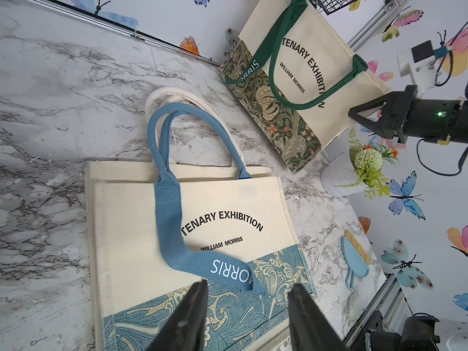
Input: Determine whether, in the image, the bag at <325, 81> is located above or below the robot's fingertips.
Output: above
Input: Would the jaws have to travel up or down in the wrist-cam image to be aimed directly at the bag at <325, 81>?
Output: up
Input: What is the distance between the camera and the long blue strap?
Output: 30.0cm
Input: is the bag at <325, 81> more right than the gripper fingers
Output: yes
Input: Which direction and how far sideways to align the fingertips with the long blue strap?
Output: left 5.3cm
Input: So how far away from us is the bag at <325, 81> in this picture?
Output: 38.5cm
